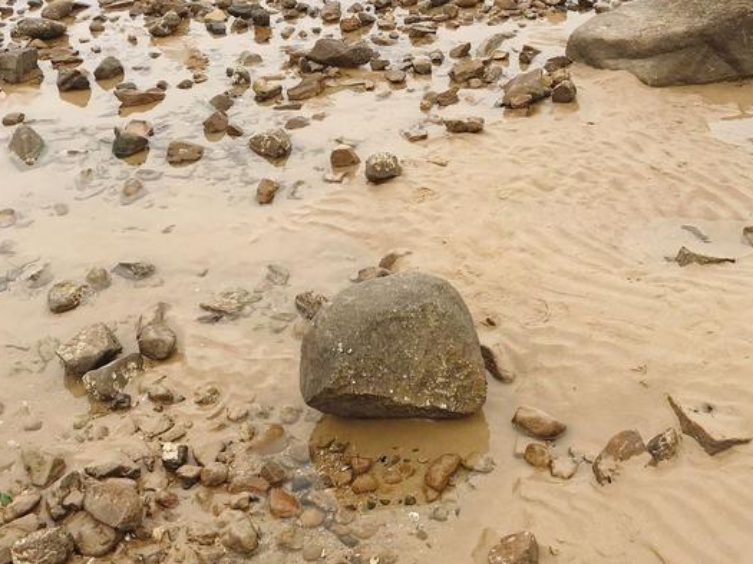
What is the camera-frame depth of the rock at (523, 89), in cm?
606.2
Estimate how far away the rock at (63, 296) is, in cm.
427.0
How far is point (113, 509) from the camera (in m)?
3.11
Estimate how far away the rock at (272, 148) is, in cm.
558.2
